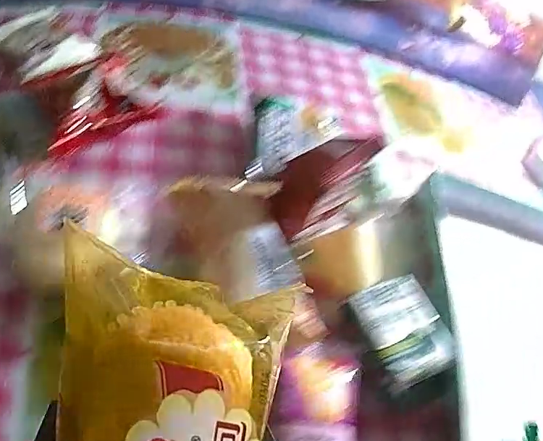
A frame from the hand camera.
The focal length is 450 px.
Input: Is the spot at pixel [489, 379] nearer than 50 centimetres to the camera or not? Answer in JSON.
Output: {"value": true}
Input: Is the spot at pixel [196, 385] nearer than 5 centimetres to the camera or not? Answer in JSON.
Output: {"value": false}
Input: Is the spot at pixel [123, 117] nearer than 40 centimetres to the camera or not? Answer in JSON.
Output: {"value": true}
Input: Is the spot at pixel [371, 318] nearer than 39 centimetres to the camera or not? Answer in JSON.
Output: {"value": true}
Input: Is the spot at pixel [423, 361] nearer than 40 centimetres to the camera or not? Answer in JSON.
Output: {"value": true}
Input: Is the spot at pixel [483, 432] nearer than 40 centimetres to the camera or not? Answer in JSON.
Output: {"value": true}
